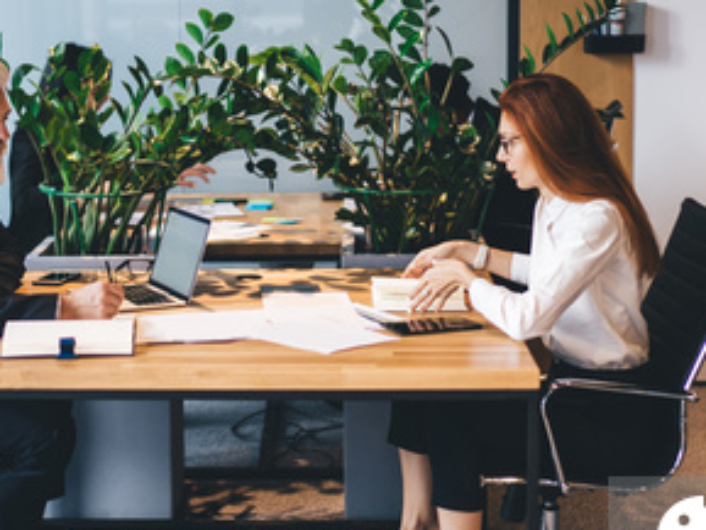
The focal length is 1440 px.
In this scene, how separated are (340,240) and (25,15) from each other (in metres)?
2.33

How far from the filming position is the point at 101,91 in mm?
4175

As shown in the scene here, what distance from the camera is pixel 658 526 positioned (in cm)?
429

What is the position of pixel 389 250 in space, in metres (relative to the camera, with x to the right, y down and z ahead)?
(0.11, -0.04, 4.31)

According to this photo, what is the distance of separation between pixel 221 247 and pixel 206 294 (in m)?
0.85

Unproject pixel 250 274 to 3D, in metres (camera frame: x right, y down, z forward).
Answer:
(-0.28, 0.03, 3.96)

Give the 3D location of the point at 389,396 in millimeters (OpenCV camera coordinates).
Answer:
(71, 260, 2886)

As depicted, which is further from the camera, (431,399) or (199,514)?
(199,514)

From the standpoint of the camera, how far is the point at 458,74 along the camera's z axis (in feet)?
14.4

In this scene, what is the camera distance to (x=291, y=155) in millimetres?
4202

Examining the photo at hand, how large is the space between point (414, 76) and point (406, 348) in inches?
50.4

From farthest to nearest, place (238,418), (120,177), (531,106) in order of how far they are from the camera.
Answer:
(238,418), (120,177), (531,106)

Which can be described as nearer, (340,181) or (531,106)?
(531,106)

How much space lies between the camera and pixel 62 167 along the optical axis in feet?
13.6

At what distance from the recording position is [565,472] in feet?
11.2

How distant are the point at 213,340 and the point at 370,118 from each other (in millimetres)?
1276

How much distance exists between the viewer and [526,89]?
3.50 metres

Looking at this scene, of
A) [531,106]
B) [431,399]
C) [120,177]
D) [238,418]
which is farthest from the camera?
[238,418]

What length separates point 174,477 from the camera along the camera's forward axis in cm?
418

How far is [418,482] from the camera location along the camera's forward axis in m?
3.85

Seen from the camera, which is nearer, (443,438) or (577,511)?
(443,438)

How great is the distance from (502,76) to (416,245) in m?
2.13

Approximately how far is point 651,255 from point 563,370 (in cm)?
34
